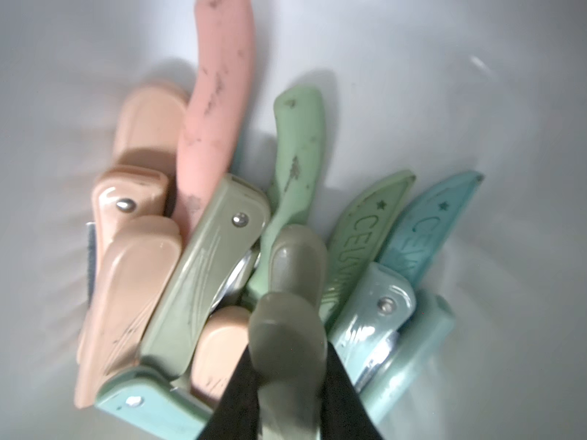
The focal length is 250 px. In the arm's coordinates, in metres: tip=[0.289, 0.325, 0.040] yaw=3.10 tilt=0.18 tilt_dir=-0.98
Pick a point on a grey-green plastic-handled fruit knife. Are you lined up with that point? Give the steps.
Grey-green plastic-handled fruit knife: at (292, 297)
Going straight down, the gripper lands at: (294, 356)
Offset right in the picture ~ 0.000 m
Offset up in the picture ~ 0.029 m
Picture right, in the arm's axes = (cos(yaw), sin(yaw)) = (cos(3.10), sin(3.10)) = (-0.999, 0.042)
Picture up, in the arm's axes = (-sin(yaw), cos(yaw)) = (-0.042, -0.999)
Move = offset right * picture right + offset up * picture up = 0.000 * (-0.999, 0.042) + 0.029 * (-0.042, -0.999) = (-0.001, -0.029) m
Target = tip + move = (0.289, 0.325) + (-0.001, -0.029) = (0.288, 0.296) m
Distance to move = sqrt((-0.001)**2 + (-0.029)**2) = 0.029 m
Lined up (within 0.02 m)? 0.029 >= 0.02, so no
